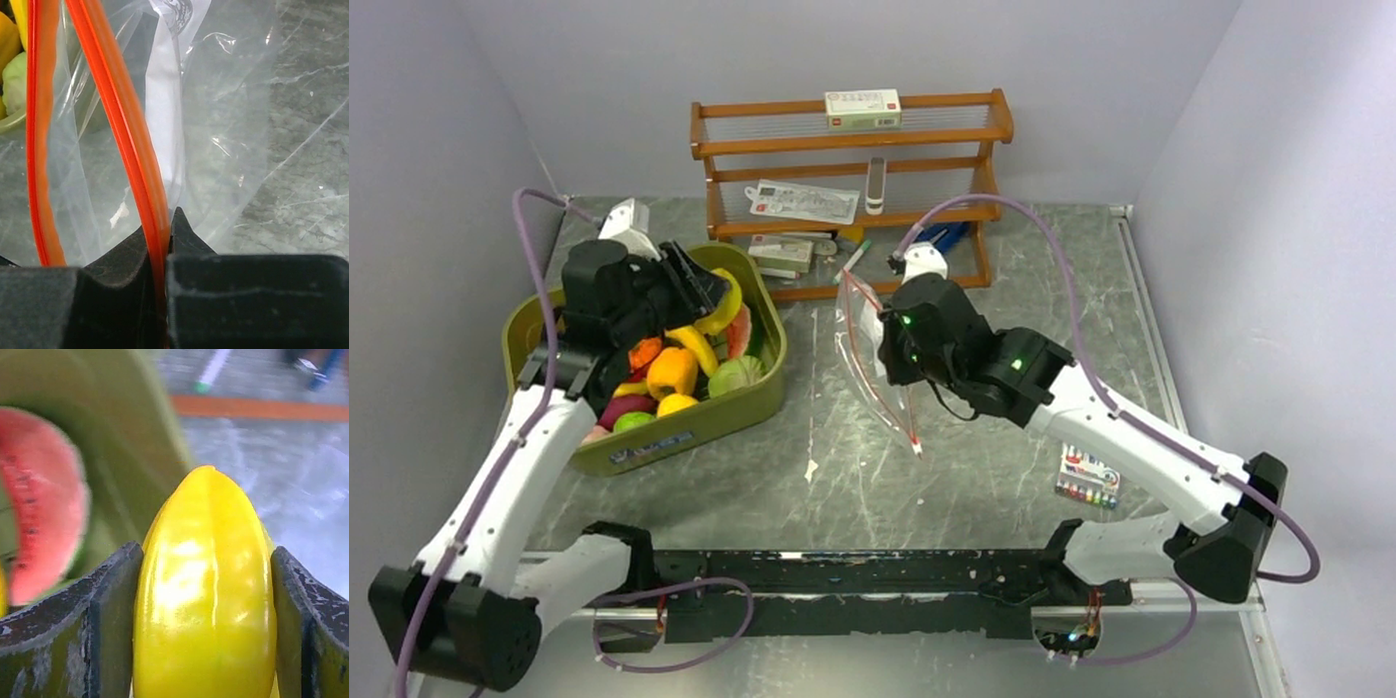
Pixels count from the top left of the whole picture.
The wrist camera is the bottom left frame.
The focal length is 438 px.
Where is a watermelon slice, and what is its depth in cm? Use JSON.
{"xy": [36, 502], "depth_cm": 32.2}
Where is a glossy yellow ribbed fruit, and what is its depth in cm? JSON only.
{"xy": [203, 596], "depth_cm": 11.9}
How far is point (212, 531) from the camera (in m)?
0.13
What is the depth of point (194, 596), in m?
0.12
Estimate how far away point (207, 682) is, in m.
0.11
